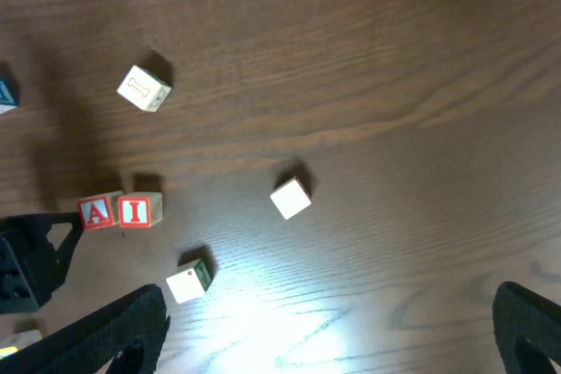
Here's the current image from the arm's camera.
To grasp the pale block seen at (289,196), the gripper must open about 3.1 cm.
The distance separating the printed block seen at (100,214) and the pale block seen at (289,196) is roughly 18.2 cm.
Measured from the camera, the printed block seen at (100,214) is 32.2 cm away.
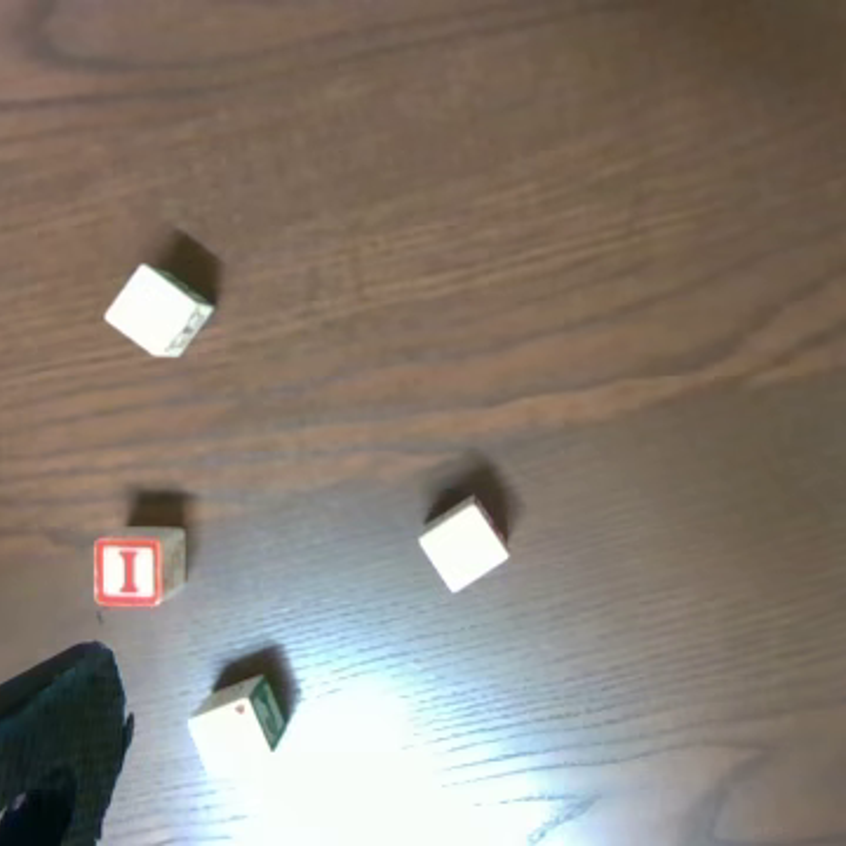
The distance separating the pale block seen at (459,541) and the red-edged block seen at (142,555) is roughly 14.3 cm.
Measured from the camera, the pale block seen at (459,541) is 34.4 cm away.
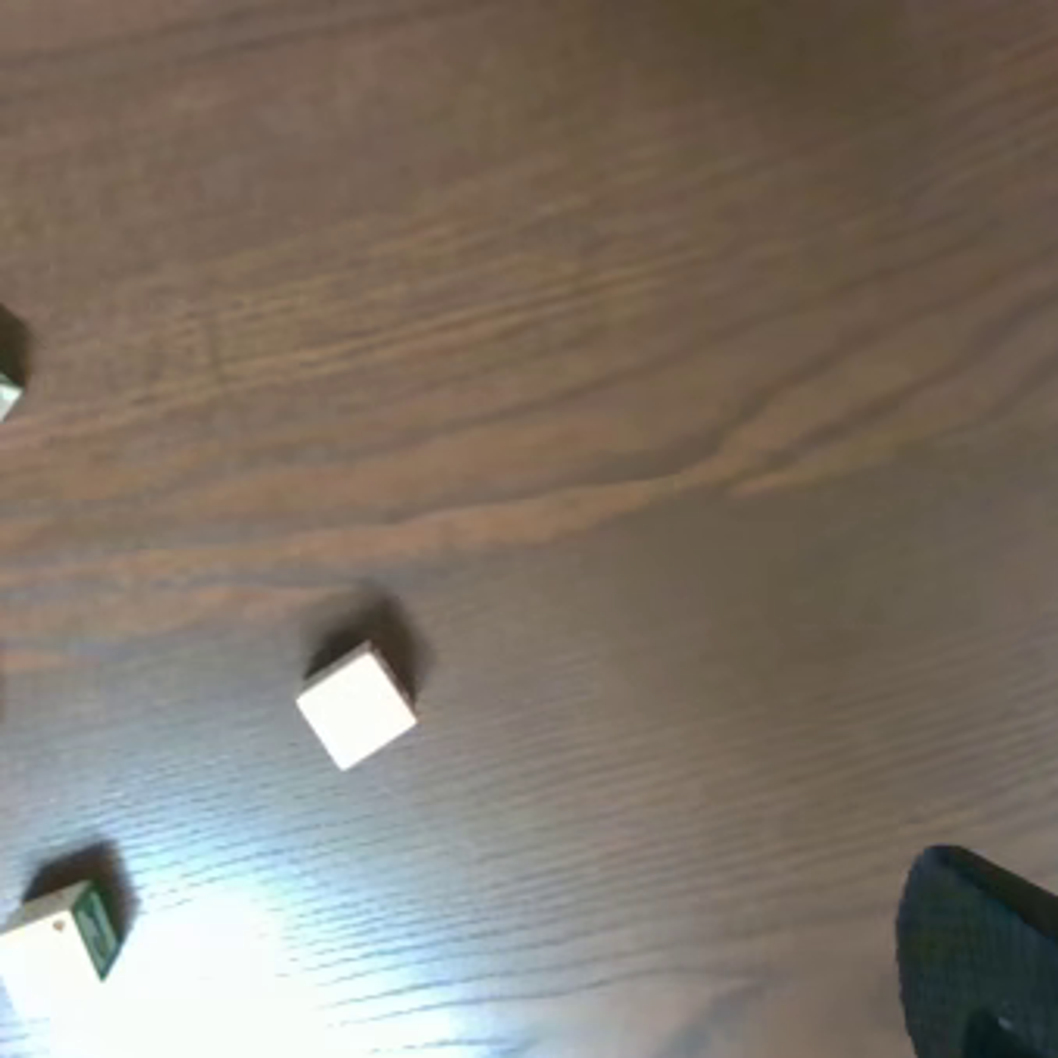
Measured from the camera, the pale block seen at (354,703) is 34.3 cm away.
